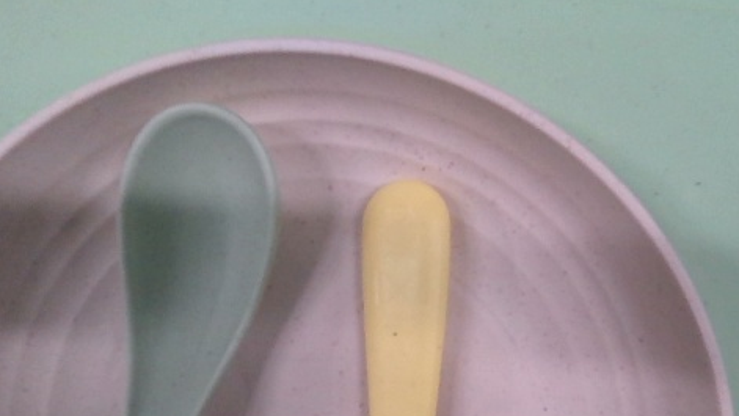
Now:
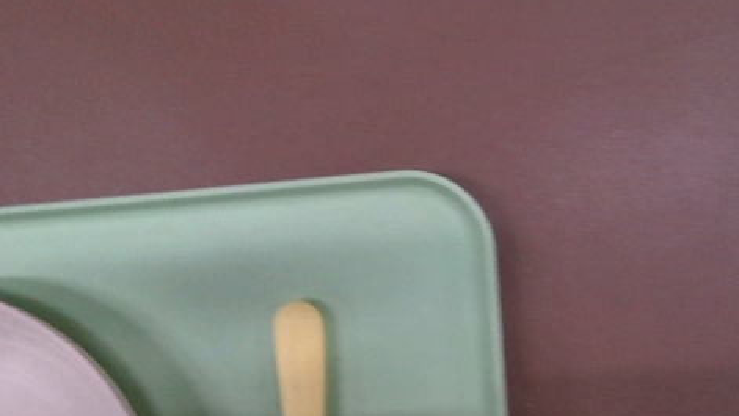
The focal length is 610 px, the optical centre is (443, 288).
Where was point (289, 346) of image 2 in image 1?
out of view
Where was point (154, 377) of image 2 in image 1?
[691, 267]
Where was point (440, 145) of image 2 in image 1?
out of view
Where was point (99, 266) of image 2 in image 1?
[641, 60]
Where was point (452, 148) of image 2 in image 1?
out of view
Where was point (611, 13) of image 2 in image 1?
out of view
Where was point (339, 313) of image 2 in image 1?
out of view
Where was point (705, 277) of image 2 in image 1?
out of view
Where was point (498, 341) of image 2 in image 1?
out of view
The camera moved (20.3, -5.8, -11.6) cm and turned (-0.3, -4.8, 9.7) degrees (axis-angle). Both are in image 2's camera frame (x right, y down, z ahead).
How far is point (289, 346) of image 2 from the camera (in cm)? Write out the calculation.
In image 1: out of view, so can't triangulate
Depth ≈ 25.8 cm
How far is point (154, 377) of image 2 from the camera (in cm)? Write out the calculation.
In image 1: (691, 267)
Lens distortion: small
Corrected for the turn = (691, 267) rotated by (0.3, 4.8, -9.7) degrees = (745, 215)
Shift in x = 745 - 154 = 591 px
Pixels from centre = 745 - 443 = 302 px
Depth = (focal length × move right - pixels from centre × move ahead) / shift = (610 × 20.3 - 302 × (-11.6)) / 591 = (12383 - (-3503.2)) / 591 = 15886.2 / 591 = 26.9 cm
